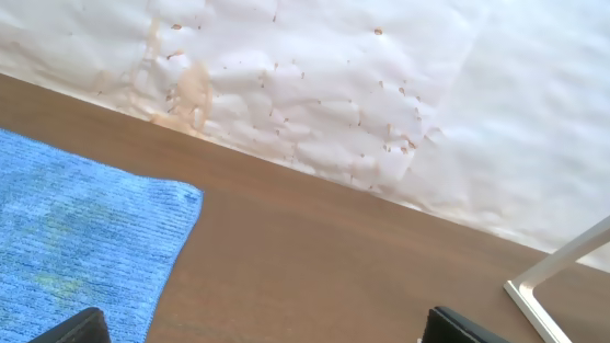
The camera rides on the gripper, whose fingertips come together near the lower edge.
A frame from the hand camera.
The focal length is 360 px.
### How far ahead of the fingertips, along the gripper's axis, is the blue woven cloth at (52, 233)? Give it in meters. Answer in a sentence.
The along-axis distance from the fingertips to the blue woven cloth at (52, 233) works out to 0.190 meters.

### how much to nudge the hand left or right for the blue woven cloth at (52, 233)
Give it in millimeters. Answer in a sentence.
The lateral shift required before the jaws line up with the blue woven cloth at (52, 233) is 199 millimeters to the left.

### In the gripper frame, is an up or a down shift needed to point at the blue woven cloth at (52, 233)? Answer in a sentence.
In gripper coordinates, the vertical direction toward the blue woven cloth at (52, 233) is down.

